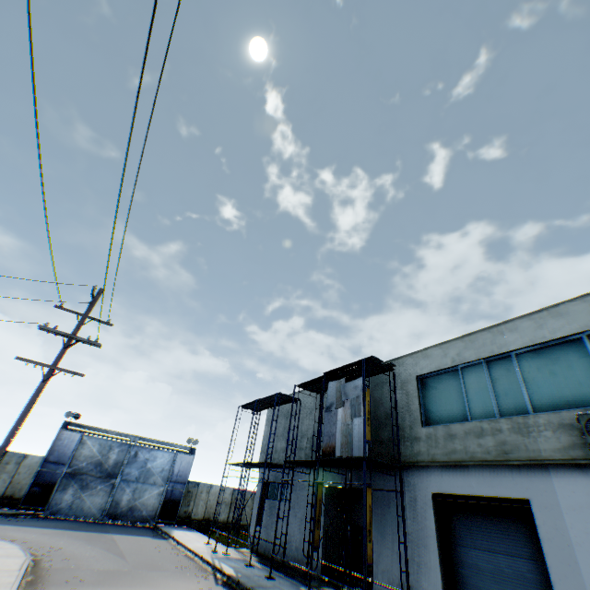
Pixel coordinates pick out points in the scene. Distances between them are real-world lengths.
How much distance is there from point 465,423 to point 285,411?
14568mm

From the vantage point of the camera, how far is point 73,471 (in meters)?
23.9

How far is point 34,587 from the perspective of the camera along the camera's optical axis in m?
9.00

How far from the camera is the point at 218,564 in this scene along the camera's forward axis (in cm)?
1442

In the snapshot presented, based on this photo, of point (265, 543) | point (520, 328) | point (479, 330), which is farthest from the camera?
point (265, 543)

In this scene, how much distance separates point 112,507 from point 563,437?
3070cm

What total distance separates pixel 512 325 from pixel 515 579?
8.20 metres

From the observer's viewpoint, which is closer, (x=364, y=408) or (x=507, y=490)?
(x=507, y=490)

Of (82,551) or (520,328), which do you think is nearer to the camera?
(520,328)

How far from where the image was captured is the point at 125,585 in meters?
10.4

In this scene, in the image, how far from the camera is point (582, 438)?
879 cm

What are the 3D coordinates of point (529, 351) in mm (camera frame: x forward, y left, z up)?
(11062, -8798, -2126)

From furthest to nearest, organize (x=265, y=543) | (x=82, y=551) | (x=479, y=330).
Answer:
(x=265, y=543), (x=82, y=551), (x=479, y=330)

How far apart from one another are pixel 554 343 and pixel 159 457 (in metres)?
30.7

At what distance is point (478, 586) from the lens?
32.0ft

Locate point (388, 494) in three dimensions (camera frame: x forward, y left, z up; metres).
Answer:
(13.41, -4.25, -9.08)

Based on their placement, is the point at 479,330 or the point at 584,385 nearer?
the point at 584,385

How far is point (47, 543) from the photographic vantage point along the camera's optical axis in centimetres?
1436

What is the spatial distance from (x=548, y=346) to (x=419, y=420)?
591cm

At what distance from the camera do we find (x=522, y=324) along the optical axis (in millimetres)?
11445

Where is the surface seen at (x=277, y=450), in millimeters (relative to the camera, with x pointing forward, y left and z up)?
(22125, 1279, -11650)

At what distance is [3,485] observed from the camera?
21578 millimetres

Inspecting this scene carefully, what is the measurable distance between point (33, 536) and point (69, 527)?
14.3ft
